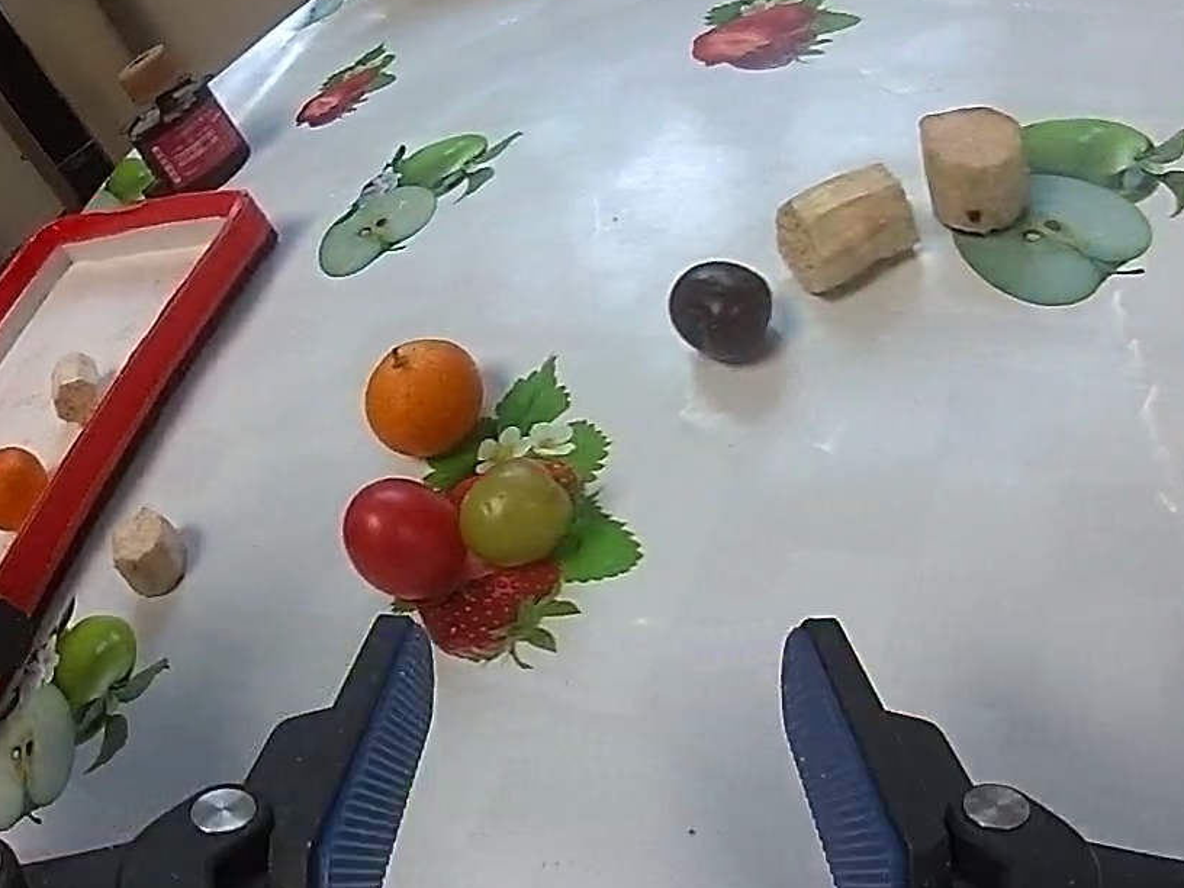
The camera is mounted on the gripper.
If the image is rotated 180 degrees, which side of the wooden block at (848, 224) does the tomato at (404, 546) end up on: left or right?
right
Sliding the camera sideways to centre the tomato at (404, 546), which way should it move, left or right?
left
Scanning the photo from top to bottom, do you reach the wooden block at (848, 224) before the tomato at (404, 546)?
yes
